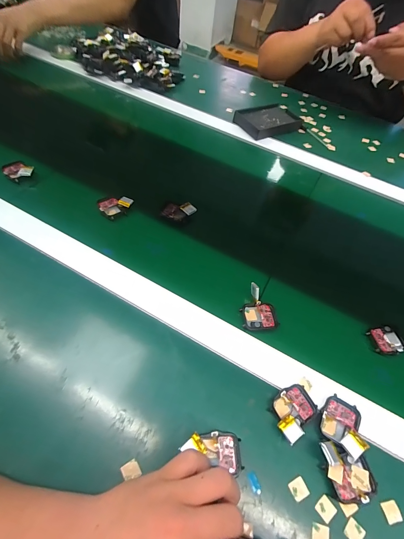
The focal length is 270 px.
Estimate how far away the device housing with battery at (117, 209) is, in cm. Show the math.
Endpoints: (97, 207), (134, 201)
Physical size ≈ 5.8 cm
Size in the image = √((134 - 97)² + (207 - 201)²) = 37 px
Depth = focal length · physical size / size in the image = 270 · 5.8 / 37 = 42.3 cm
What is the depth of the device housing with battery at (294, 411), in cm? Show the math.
Endpoints: (277, 394), (304, 434)
Physical size ≈ 5.1 cm
Size in the image = √((304 - 277)² + (434 - 394)²) = 48 px
Depth = focal length · physical size / size in the image = 270 · 5.1 / 48 = 28.7 cm
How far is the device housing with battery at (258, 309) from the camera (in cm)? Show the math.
Endpoints: (254, 282), (254, 331)
Physical size ≈ 6.3 cm
Size in the image = 331 - 282 = 49 px
Depth = focal length · physical size / size in the image = 270 · 6.3 / 49 = 34.7 cm
